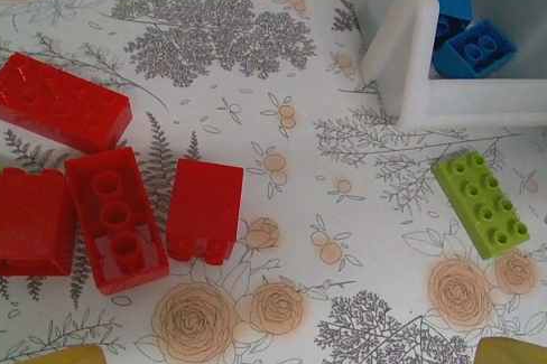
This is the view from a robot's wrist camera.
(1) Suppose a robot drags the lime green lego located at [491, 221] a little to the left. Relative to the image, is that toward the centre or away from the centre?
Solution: toward the centre
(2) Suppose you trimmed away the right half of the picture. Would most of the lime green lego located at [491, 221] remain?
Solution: no
